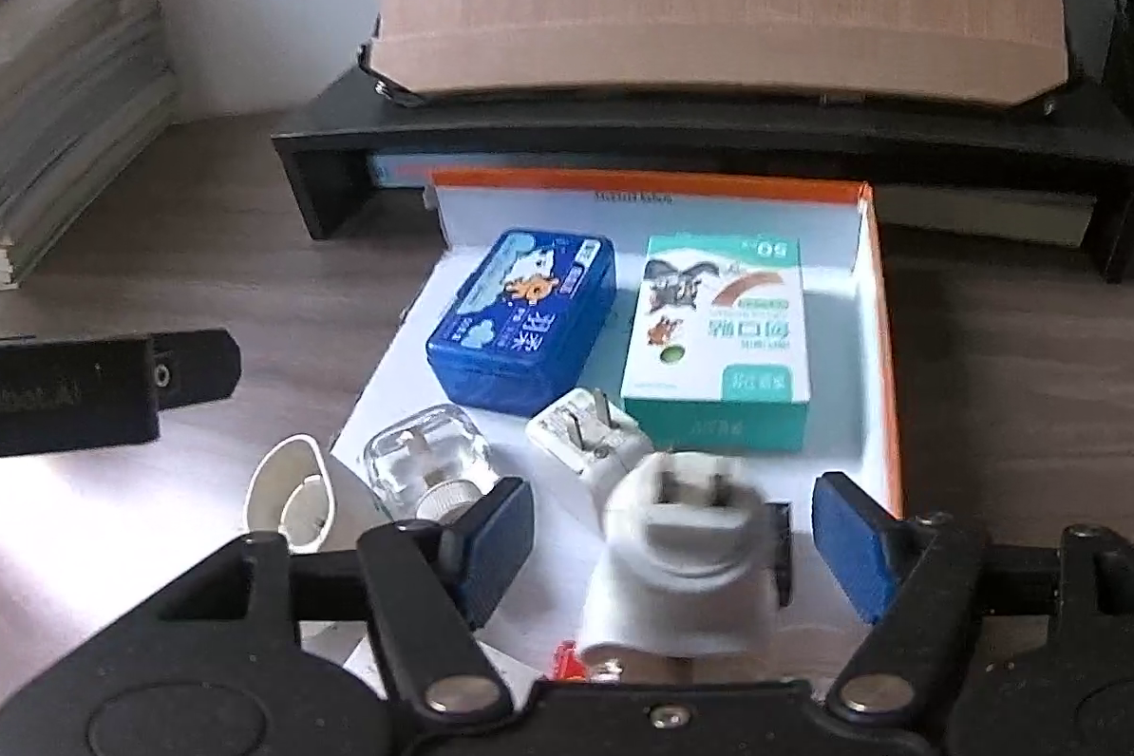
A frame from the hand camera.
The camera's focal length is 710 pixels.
If this picture were projected onto a translucent screen, which side would the orange-rimmed box at column 853, row 423 be on for someone watching from behind it: right or left?
left
Suppose two copies of the orange-rimmed box at column 853, row 423 slid sideways at the same speed in opposite directions. Which way, right or left, is the one that exits the photo last going?
left
